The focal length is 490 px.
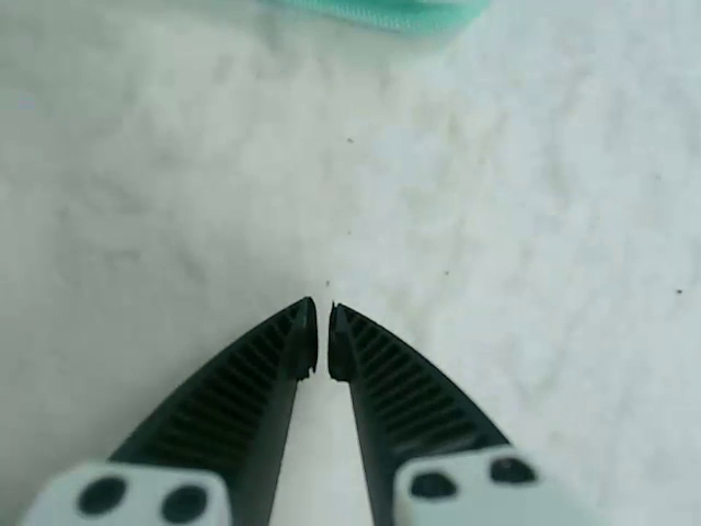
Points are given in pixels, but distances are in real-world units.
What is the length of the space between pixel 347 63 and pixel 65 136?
10.4cm

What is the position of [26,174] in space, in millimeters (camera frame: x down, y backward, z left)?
(-28, -159, 107)

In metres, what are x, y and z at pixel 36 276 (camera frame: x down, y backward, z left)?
(0.004, -0.157, 0.103)

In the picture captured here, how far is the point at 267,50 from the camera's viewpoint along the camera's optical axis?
0.604 feet

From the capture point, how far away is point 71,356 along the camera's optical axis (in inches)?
6.19

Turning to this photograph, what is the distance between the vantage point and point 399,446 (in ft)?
0.29

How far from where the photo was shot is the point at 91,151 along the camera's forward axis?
0.542ft

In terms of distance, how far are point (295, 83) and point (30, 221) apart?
101 millimetres

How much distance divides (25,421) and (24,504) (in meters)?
0.03

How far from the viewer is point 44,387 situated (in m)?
0.15

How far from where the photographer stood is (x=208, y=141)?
0.17 m

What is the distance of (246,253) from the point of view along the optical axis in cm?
17.5

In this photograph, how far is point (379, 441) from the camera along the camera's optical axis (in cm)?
9.1

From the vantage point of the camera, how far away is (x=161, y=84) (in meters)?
0.17

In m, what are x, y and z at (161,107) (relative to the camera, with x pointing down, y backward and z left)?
(-0.054, -0.172, 0.069)

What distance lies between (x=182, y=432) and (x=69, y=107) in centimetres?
12.9

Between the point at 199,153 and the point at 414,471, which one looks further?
the point at 199,153

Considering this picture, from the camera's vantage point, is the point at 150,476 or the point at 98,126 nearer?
the point at 150,476

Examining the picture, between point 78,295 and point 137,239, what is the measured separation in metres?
0.03

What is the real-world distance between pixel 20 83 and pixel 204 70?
5.9 cm
